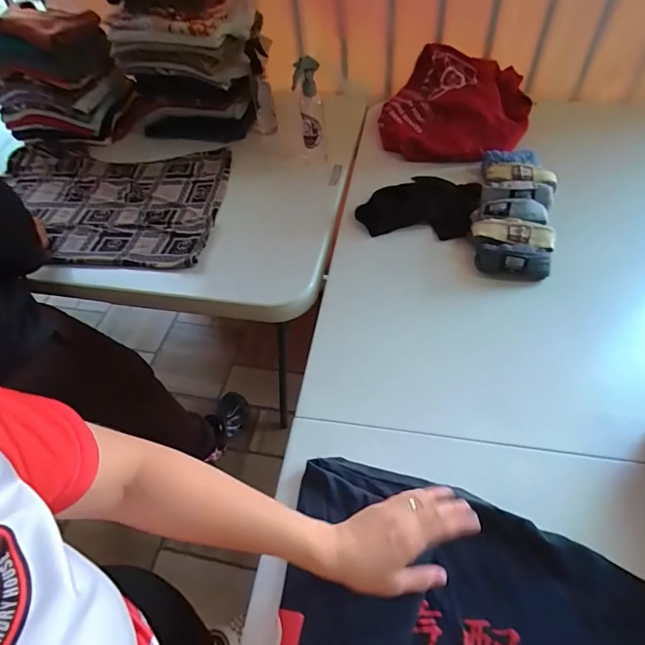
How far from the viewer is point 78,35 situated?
89.5cm

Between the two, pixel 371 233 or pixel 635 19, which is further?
pixel 635 19

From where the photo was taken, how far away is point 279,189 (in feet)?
2.940

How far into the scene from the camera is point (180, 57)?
2.932ft

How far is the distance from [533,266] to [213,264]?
0.544 m

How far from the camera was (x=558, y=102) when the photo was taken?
3.531 feet

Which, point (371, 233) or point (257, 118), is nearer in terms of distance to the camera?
point (371, 233)

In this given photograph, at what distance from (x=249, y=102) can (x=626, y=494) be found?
1041 mm

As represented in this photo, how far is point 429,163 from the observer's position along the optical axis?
2.974 feet

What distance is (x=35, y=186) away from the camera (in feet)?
3.150

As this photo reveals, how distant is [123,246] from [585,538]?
85.2 centimetres

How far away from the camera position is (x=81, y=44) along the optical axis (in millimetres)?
907

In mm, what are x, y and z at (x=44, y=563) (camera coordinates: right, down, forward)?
(-125, 109, 190)

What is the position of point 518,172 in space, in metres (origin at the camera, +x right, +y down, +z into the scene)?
(0.378, -0.287, 0.795)

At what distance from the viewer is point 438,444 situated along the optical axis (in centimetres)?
53.0

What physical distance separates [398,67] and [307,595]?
4.640ft

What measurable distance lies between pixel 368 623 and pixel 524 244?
23.36 inches

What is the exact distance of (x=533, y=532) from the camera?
44.2 centimetres

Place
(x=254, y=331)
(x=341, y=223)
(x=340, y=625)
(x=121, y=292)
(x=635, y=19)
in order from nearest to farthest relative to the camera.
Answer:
(x=340, y=625)
(x=121, y=292)
(x=341, y=223)
(x=635, y=19)
(x=254, y=331)

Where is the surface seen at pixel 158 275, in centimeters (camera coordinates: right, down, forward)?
(-29.9, -8.5, 77.2)

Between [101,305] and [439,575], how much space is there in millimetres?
1463

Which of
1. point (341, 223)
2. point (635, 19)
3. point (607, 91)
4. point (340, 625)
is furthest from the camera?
point (607, 91)

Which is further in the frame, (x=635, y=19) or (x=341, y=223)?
(x=635, y=19)
